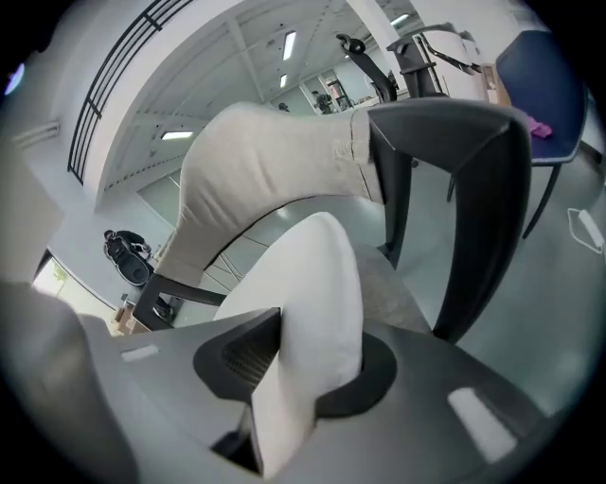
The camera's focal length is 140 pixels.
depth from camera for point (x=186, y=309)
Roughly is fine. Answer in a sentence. The camera is 1453 mm from point (x=186, y=309).
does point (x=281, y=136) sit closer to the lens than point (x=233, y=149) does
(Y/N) Y
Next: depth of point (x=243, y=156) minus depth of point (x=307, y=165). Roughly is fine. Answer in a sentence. Point (x=243, y=156) is 62 mm farther back.
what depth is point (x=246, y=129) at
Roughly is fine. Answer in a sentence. It's roughly 233 mm from the lens.
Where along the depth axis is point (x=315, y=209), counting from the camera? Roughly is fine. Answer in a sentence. It's about 1276 mm away.
